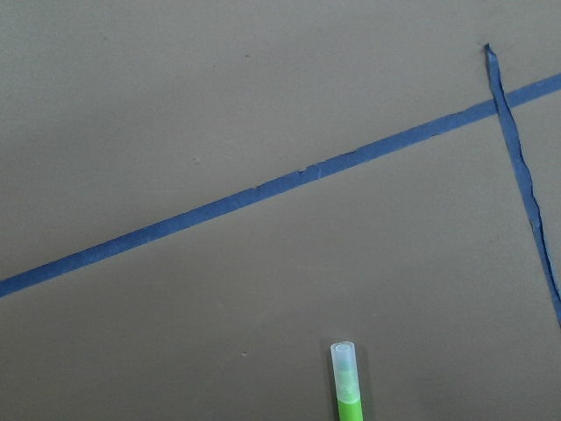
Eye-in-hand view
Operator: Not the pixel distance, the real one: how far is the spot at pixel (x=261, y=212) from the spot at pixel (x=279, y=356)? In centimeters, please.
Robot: About 9.8cm apart.
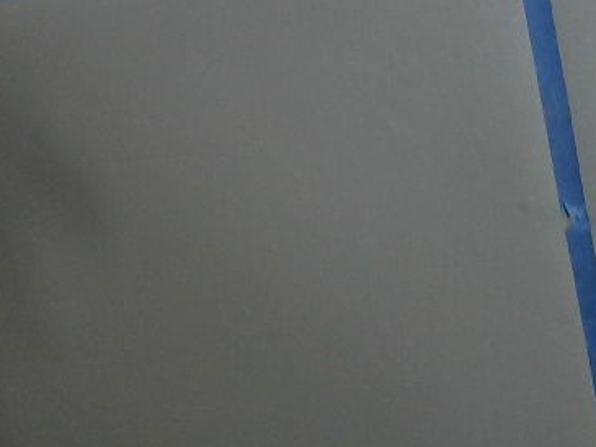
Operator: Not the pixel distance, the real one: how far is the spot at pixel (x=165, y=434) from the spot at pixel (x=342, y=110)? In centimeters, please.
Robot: About 15.5cm apart.
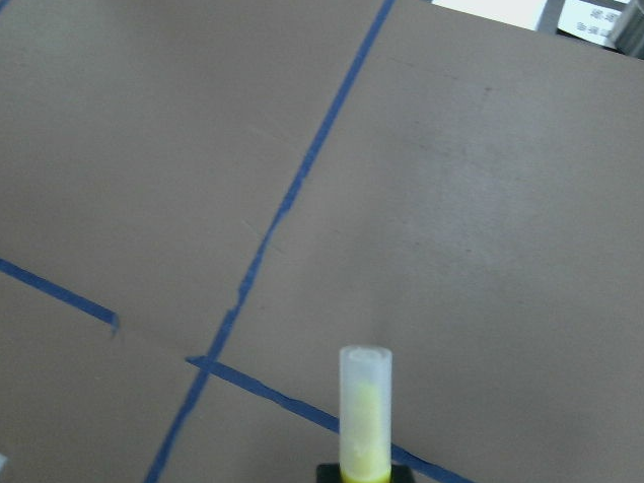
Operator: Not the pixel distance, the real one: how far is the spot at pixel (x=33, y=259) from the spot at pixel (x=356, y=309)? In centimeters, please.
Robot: About 28.7cm apart.
